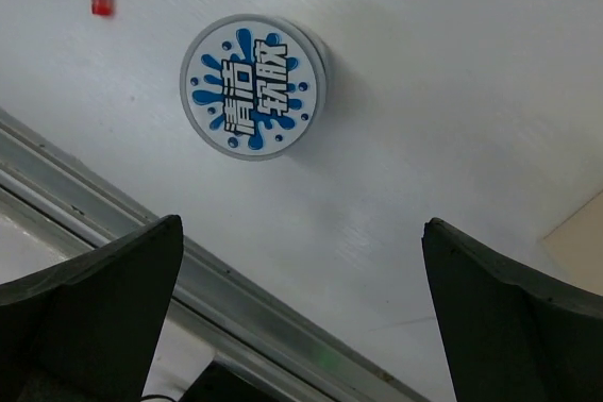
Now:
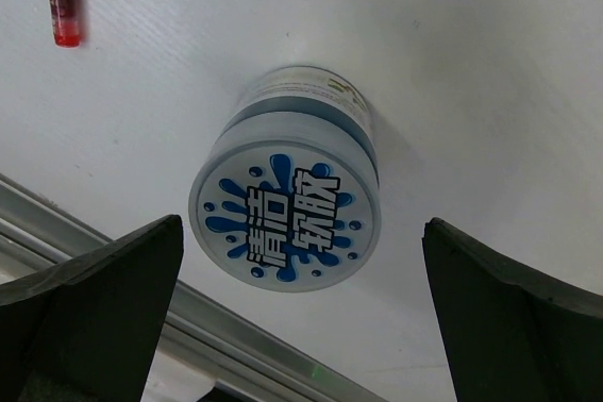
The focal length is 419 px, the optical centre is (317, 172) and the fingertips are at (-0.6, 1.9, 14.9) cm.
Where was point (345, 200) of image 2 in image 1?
[293, 64]
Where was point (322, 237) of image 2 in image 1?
[280, 101]
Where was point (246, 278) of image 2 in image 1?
[225, 149]
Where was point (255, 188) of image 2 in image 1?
[227, 61]
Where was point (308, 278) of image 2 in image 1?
[273, 143]
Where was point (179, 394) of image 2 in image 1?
[181, 369]
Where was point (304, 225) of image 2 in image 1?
[265, 91]
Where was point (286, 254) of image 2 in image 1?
[254, 121]
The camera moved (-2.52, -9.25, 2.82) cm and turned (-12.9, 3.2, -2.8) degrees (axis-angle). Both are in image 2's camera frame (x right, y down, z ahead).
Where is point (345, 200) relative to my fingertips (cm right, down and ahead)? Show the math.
Match in image 1: (293, 64)
Lens distortion: small
Corrected for the turn = (293, 64) rotated by (12.9, -3.2, 2.8) degrees = (274, -47)
Shift in y = -47 - 200 = -247 px
Pixels from centre = -47 - 172 = -219 px
Depth = (focal length * move down - pixels from centre * move ahead) / shift = (419 * (-9.25) - (-219) * 2.82) / (-247) = (-3875.75 - (-617.58)) / (-247) = -3258.17 / (-247) = 13.2 cm
Right of the camera = (x - centre x) * depth / focal length = (345 - 317) * 13.2 / 419 = 0.9 cm
Down from the camera = (y - centre y) * depth / focal length = (200 - 172) * 13.2 / 419 = 0.9 cm
Offset = (right, down, depth) - fingertips = (0.9, 0.9, 13.2) - (-0.6, 1.9, 14.9) = (1.5, -1.0, -1.7) cm
If I closed now, would that point be between the fingertips? no
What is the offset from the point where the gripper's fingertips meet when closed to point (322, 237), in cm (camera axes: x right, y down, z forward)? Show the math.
Match in image 1: (280, 101)
Lens distortion: small
Corrected for the turn = (280, 101) rotated by (12.9, -3.2, 2.8) degrees = (259, -5)
Shift in y = -5 - 237 = -242 px
Pixels from centre = -5 - 172 = -177 px
Depth = (focal length * move down - pixels from centre * move ahead) / shift = (419 * (-9.25) - (-177) * 2.82) / (-242) = (-3875.75 - (-499.14)) / (-242) = -3376.61 / (-242) = 14.0 cm
Right of the camera = (x - centre x) * depth / focal length = (322 - 317) * 14.0 / 419 = 0.2 cm
Down from the camera = (y - centre y) * depth / focal length = (237 - 172) * 14.0 / 419 = 2.2 cm
Offset = (right, down, depth) - fingertips = (0.2, 2.2, 14.0) - (-0.6, 1.9, 14.9) = (0.8, 0.3, -0.9) cm
If I closed now, would that point be between the fingertips? yes
